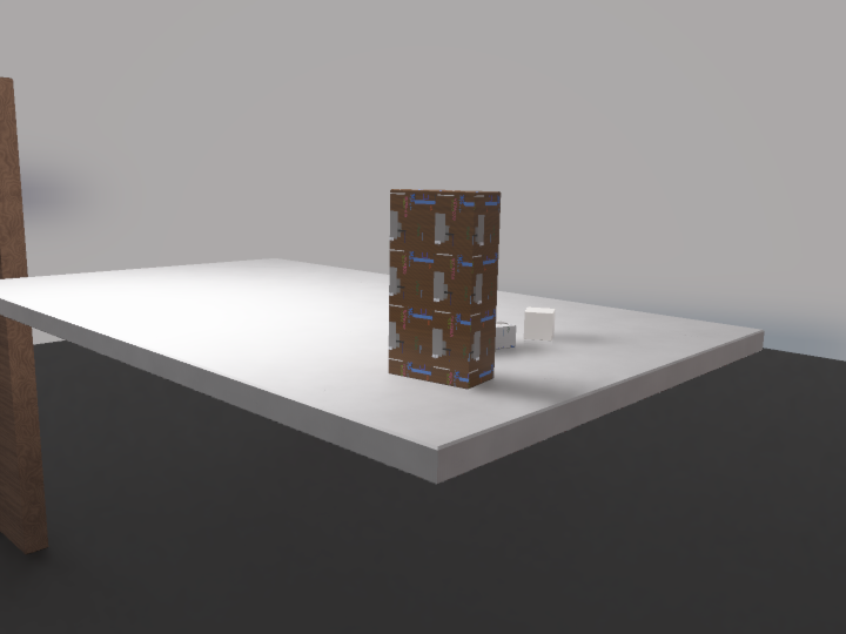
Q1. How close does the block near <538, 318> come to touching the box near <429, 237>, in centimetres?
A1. approximately 18.8 cm

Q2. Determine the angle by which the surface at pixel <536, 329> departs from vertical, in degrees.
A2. approximately 0°

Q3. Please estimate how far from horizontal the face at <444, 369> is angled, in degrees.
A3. approximately 90°

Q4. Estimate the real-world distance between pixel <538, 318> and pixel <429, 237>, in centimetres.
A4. approximately 26.9 cm

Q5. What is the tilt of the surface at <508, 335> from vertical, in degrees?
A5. approximately 0°

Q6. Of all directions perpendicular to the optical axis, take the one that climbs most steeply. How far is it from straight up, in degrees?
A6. approximately 11°

